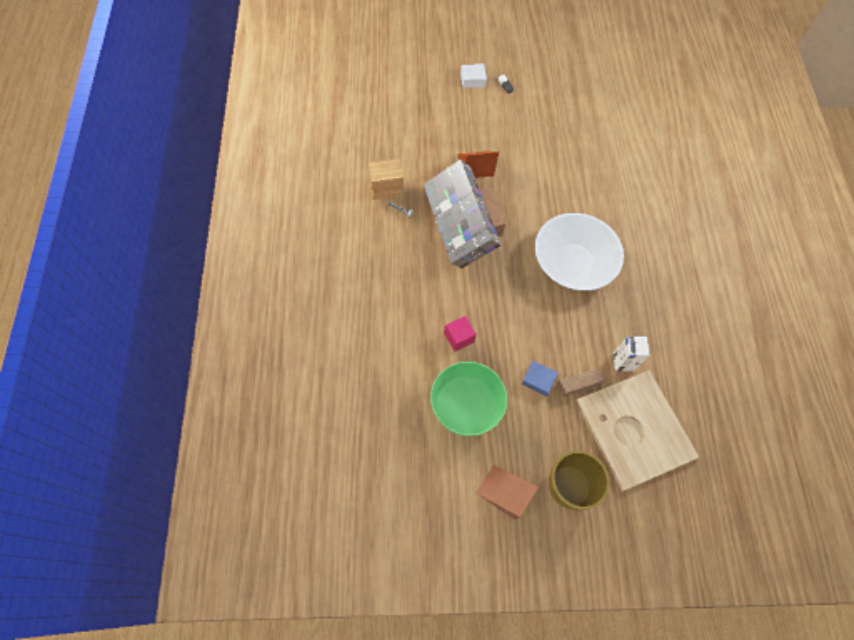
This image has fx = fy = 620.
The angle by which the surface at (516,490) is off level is 32°.
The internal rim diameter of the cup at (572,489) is 7 centimeters.
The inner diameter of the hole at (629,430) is 4 centimeters.
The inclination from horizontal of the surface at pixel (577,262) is 0°.
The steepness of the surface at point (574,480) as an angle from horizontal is 1°.
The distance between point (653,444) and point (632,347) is 14 centimeters.
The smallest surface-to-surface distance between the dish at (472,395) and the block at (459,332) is 3 centimeters.
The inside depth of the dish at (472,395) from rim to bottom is 4 centimeters.
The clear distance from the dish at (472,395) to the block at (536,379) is 4 centimeters.
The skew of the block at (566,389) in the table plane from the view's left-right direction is 18°.
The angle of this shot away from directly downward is 24°.
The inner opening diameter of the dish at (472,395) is 10 centimeters.
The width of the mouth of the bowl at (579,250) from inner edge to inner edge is 13 centimeters.
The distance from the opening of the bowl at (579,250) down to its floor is 3 centimeters.
